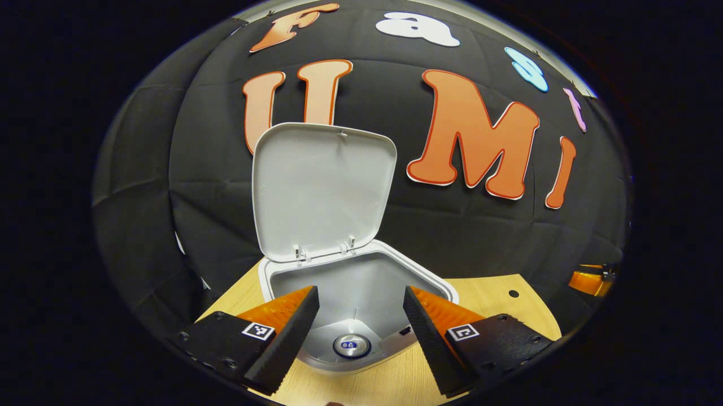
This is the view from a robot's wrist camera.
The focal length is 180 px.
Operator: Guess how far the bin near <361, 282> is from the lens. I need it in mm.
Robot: Around 367 mm.
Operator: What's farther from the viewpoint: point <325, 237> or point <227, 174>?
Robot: The farther one is point <227, 174>.
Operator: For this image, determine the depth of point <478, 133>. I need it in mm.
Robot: Approximately 325 mm.
